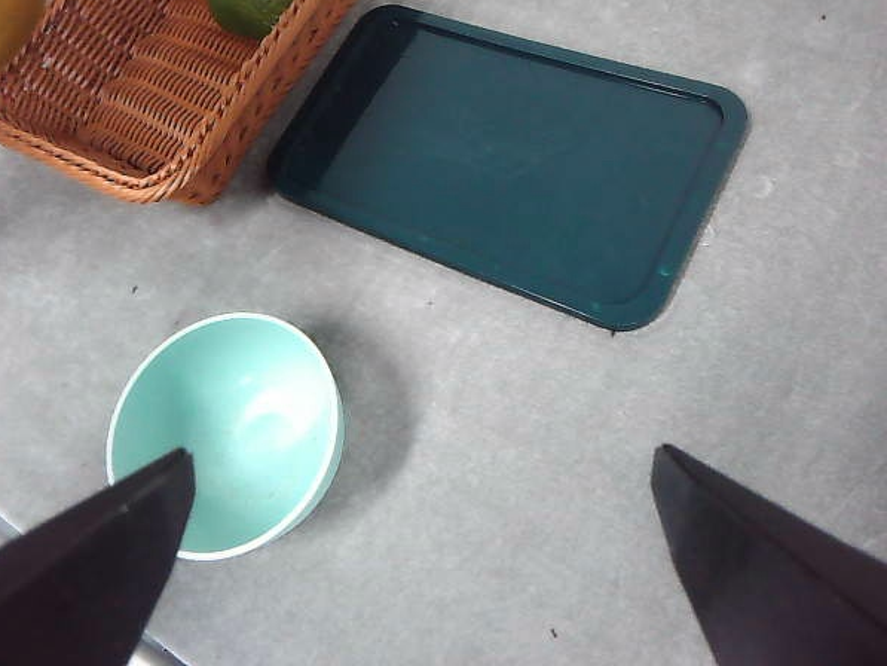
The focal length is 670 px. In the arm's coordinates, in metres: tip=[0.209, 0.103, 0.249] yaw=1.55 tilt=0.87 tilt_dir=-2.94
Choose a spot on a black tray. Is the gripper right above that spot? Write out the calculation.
Black tray: at (508, 161)
Where the gripper would land: (543, 582)
Error right in the image ~ -0.001 m
Error up in the image ~ 0.238 m
Image right, in the arm's axes = (cos(yaw), sin(yaw)) = (cos(1.55), sin(1.55)) = (0.021, 1.000)
Image up, in the arm's axes = (-sin(yaw), cos(yaw)) = (-1.000, 0.021)
Move = error right * image right + error up * image up = -0.001 * (0.021, 1.000) + 0.238 * (-1.000, 0.021) = (-0.238, 0.004) m
New position = tip + move = (0.209, 0.103) + (-0.238, 0.004) = (-0.029, 0.107) m
Distance to move = sqrt((-0.238)**2 + 0.004**2) = 0.238 m
Lined up (within 0.02 m)? 0.238 >= 0.02, so no
